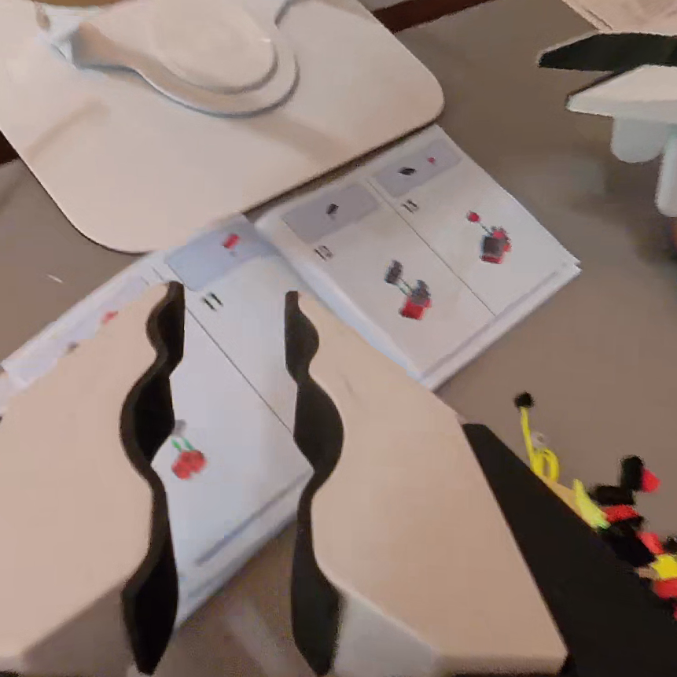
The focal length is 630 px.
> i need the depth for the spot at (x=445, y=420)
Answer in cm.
9.9
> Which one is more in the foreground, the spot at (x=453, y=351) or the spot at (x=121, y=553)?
spot at (x=121, y=553)
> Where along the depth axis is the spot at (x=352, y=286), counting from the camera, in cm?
27.7
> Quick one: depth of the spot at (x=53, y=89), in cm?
26.8
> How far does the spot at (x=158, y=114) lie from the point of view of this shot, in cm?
28.3
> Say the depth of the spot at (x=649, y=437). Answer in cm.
30.1
